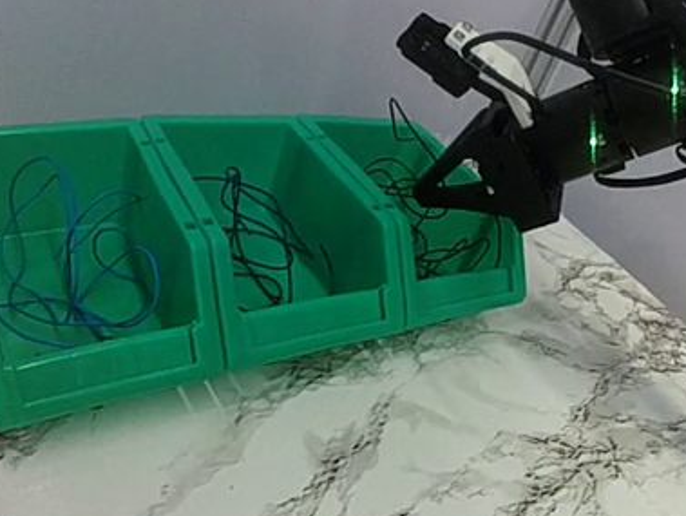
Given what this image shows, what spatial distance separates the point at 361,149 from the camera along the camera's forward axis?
1.614 feet

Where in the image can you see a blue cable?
[69,256]

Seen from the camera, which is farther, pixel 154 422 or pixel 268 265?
pixel 268 265

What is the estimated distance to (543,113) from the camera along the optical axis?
13.91 inches

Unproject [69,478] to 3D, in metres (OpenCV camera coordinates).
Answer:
(-0.133, 0.102, 0.261)

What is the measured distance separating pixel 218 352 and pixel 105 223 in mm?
147

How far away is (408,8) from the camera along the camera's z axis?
56.7 cm

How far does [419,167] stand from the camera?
502mm

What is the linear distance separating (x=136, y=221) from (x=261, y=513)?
19.2 centimetres

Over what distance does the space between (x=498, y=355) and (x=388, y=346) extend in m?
0.085

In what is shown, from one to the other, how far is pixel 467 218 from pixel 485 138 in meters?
0.103

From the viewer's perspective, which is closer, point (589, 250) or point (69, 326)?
point (69, 326)

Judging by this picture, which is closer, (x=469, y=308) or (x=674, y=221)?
(x=469, y=308)

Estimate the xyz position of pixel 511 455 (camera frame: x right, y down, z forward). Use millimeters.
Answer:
(101, 120, 348)

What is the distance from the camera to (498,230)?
17.40 inches

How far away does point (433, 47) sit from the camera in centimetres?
34.8

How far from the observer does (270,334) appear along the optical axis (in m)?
0.322

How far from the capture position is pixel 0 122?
42.1 centimetres
